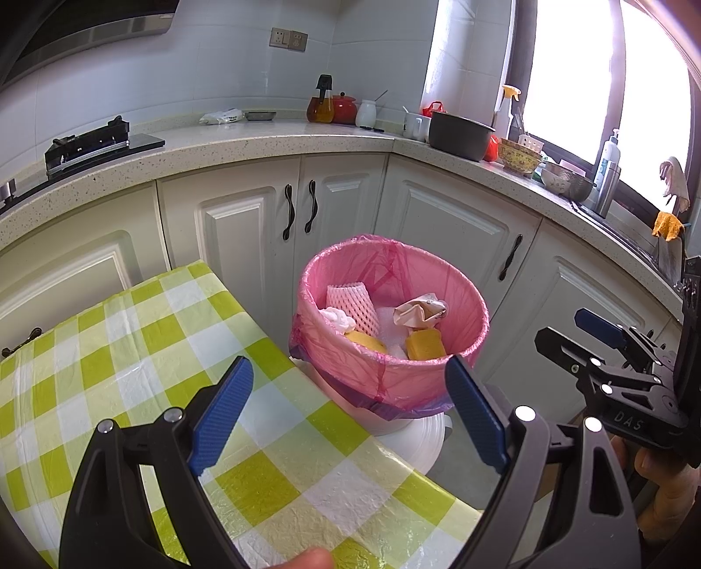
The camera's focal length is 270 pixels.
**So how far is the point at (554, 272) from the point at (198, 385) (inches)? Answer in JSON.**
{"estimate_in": 27.8}

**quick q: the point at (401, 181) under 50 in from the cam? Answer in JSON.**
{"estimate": true}

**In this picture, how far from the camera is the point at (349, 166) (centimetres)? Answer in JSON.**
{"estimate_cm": 62.2}

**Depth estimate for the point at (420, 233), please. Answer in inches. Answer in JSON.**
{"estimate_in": 28.9}

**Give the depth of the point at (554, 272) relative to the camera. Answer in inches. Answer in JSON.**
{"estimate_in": 19.7}

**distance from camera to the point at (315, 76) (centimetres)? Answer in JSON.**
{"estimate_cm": 91.7}

